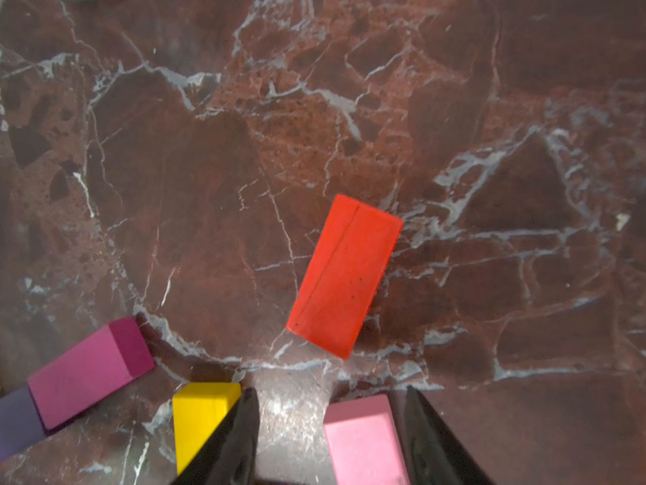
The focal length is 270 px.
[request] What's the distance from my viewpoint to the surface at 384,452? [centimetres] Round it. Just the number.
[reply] 11
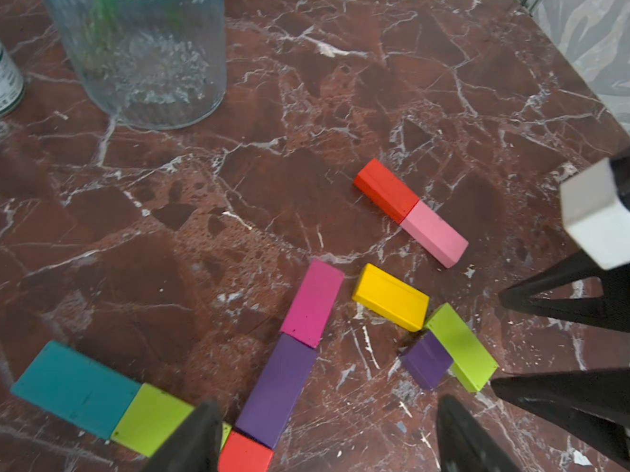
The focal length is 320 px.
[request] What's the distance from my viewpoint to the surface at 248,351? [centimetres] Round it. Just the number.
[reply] 23
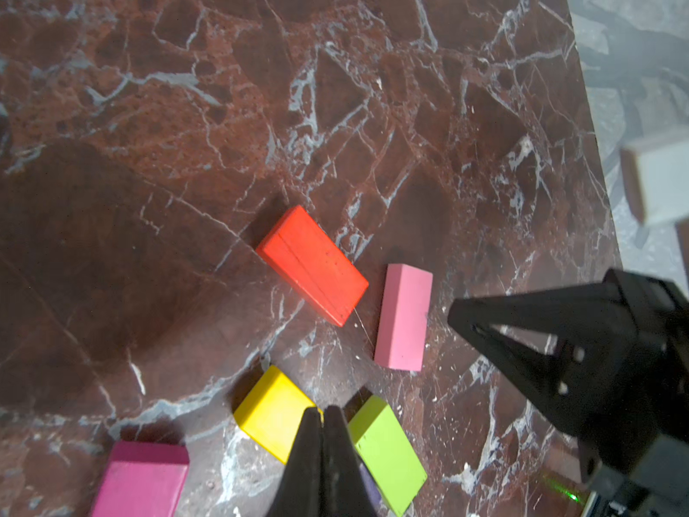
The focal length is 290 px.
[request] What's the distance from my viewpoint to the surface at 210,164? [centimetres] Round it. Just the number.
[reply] 14
